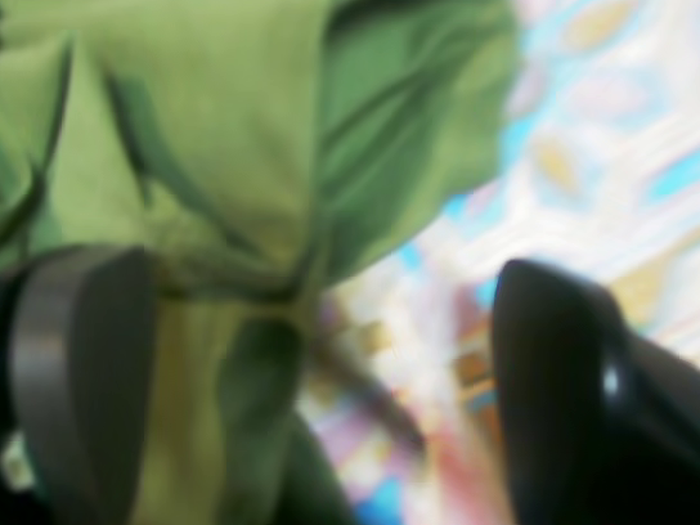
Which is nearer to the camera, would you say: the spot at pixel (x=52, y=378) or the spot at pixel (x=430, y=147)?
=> the spot at pixel (x=52, y=378)
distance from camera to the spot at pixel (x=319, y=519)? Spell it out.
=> seven inches
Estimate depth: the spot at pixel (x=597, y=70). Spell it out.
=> six inches
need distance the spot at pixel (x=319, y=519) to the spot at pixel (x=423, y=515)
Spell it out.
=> one inch
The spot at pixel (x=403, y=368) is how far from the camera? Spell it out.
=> seven inches
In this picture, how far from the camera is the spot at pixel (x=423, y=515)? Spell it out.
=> six inches
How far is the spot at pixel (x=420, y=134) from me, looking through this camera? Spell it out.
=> six inches
